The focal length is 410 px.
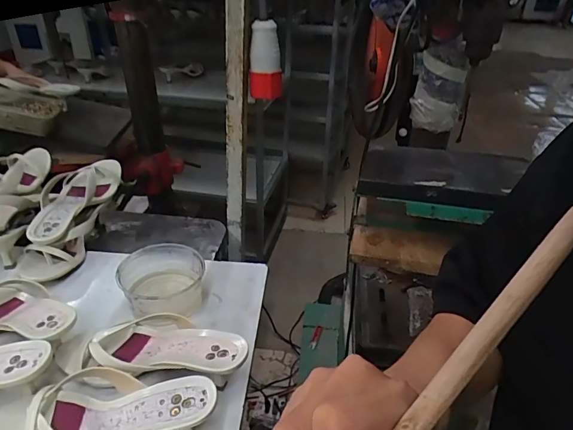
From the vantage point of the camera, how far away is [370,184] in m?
0.542

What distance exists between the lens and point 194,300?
57.5 centimetres

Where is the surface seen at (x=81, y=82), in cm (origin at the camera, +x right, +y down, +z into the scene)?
(-81.1, -52.2, 162.9)

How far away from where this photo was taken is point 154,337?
1.741 ft

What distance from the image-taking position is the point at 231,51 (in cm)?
66.2

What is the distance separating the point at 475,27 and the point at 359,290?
2.015ft

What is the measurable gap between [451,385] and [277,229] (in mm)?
1917

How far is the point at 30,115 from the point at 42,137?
5.3 cm

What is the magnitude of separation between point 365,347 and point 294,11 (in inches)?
72.86

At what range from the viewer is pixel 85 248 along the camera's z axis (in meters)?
0.686

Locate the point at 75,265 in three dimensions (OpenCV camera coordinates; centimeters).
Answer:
(-33.7, 8.1, 65.6)

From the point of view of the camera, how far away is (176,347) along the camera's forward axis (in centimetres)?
48.9

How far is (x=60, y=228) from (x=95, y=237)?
12.9 centimetres

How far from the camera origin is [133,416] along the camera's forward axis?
411mm

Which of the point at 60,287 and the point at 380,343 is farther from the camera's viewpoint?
the point at 380,343

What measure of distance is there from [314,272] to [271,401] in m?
0.765

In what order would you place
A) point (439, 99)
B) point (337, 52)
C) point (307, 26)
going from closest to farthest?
point (439, 99) → point (337, 52) → point (307, 26)

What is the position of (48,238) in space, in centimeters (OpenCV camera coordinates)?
(-36.2, 3.5, 62.6)

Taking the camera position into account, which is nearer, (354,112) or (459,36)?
(459,36)

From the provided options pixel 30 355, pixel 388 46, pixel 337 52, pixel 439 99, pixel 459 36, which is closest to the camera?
pixel 30 355

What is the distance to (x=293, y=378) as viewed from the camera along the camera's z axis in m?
1.403

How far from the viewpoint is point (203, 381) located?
425 millimetres

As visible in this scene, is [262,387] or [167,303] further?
[262,387]
